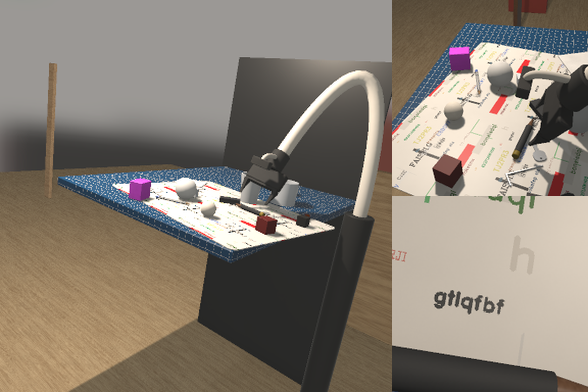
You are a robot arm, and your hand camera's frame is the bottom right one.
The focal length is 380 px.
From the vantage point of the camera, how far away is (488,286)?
0.469 feet

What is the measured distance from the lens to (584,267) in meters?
0.15

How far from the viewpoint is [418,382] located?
0.12 meters

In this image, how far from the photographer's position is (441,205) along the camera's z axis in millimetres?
146

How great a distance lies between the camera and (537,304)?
14.5 centimetres
